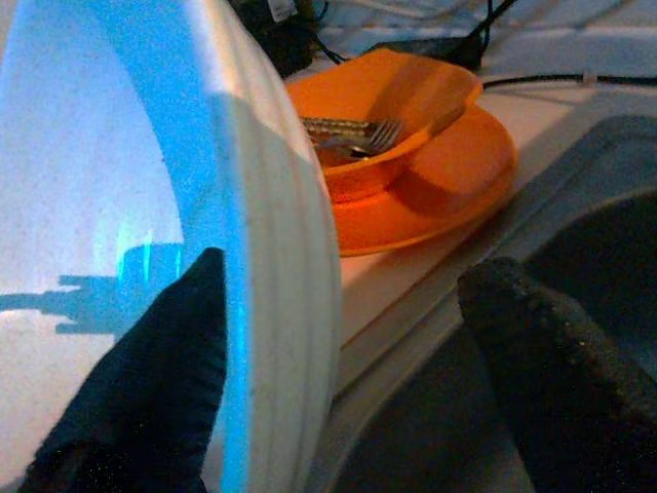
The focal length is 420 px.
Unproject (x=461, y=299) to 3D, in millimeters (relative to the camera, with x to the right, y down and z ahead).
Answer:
(33, 14, 99)

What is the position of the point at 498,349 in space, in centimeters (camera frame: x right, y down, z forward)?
(3.5, 2.2, 8.3)

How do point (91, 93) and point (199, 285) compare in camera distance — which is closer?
point (199, 285)

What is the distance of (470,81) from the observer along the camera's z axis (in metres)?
0.27

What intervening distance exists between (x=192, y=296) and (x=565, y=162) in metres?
0.29

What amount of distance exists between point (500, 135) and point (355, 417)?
22.7cm

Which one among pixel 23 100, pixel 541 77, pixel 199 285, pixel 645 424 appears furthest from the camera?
pixel 541 77

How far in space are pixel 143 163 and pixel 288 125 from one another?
10.4cm

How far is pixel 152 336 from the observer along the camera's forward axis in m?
0.07

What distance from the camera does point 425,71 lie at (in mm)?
326

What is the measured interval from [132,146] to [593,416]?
6.28 inches

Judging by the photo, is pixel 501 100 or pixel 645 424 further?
pixel 501 100

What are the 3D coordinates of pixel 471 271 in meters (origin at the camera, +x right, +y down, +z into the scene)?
(0.034, 0.007, 0.097)

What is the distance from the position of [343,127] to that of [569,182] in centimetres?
17.4

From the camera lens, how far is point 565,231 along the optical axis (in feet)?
0.81

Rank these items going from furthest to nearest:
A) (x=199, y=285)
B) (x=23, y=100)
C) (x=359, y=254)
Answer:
1. (x=359, y=254)
2. (x=23, y=100)
3. (x=199, y=285)

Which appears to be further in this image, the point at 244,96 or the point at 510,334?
the point at 510,334

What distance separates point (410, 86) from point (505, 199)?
129 mm

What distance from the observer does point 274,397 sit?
0.06 metres

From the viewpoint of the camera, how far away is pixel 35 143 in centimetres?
14.9

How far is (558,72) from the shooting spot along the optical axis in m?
0.36

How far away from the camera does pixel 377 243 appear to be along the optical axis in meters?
0.25

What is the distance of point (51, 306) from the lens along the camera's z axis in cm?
16.2
